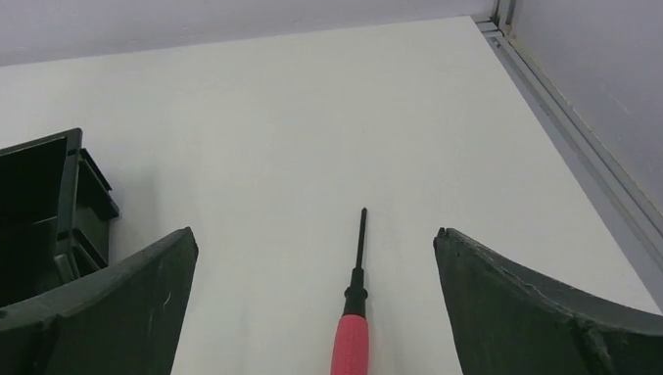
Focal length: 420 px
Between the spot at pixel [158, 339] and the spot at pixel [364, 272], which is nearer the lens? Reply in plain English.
The closer one is the spot at pixel [158, 339].
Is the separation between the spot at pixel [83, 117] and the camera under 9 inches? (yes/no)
no
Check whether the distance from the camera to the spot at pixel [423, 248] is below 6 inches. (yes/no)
no
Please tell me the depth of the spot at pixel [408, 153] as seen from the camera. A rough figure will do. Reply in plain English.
16 inches from the camera.
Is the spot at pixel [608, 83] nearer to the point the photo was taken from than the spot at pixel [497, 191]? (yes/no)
no
